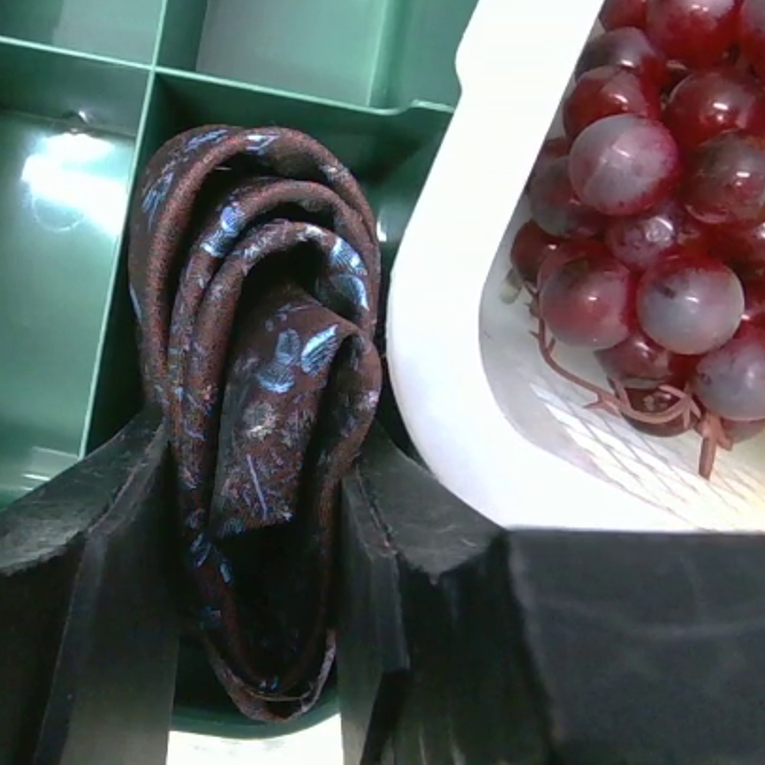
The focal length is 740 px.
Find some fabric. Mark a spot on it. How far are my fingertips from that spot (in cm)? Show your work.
Where the fingertips would meet: pixel (260, 401), depth ≈ 14.9 cm
Fabric: pixel (255, 236), depth ≈ 10.8 cm
Ahead = object depth − fingertip depth = 10.8 − 14.9 = -4.1 cm
Right of the fingertips ≈ 0.1 cm
Down from the fingertips ≈ -2.9 cm
Distance = √(ahead² + right² + down²) = √((-4.1)² + 0.1² + (-2.9)²) = 5.0 cm
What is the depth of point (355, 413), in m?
0.102
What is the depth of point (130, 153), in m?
0.210
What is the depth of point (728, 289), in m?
0.143
